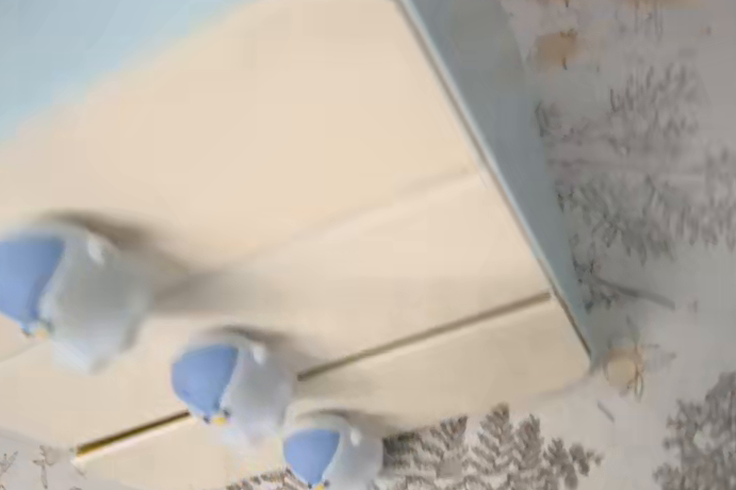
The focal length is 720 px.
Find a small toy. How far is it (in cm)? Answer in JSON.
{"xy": [63, 280], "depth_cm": 13.7}
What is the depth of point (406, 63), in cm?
12.0
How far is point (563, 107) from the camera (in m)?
0.281
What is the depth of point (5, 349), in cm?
18.3
